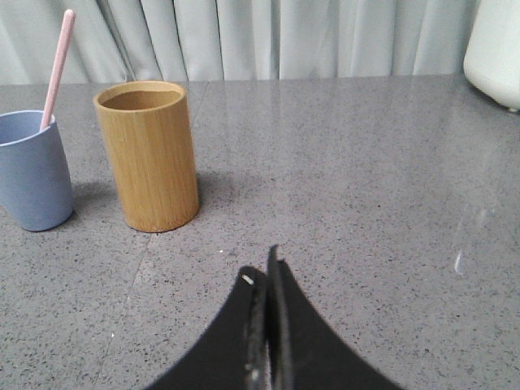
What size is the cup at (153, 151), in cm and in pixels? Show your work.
True size ~ 15.1 cm
Endpoints: (135, 81), (173, 228)
Size in the image = sqrt((173 - 135)**2 + (228 - 81)**2) = 152 px
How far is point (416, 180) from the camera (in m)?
0.472
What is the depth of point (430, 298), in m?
0.326
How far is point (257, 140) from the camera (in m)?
0.575
